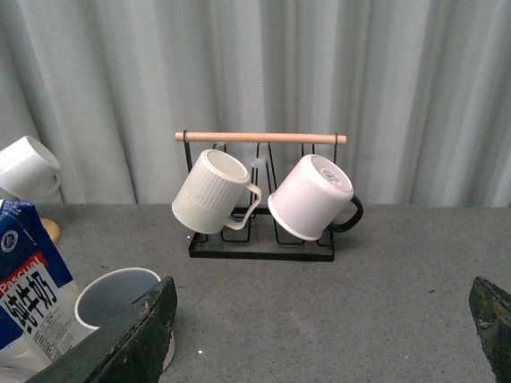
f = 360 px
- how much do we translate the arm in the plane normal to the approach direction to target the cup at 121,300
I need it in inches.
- left 7.6 inches; down 8.6 inches
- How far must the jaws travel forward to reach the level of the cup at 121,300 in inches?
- approx. 8.3 inches
